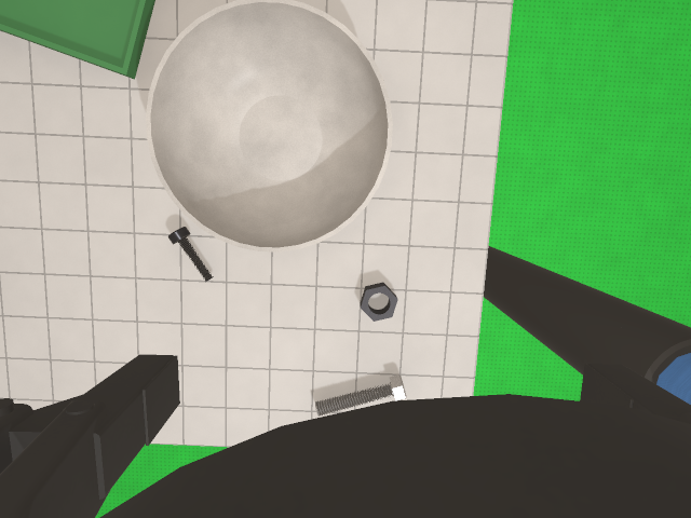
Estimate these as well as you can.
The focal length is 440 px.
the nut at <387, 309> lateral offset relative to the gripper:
0.02 m to the right
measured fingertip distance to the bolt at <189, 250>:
0.25 m
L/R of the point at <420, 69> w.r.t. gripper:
Right
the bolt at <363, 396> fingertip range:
0.25 m
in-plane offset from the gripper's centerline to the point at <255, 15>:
0.07 m to the left; 0.15 m up
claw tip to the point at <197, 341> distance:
0.27 m
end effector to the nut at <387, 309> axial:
0.22 m
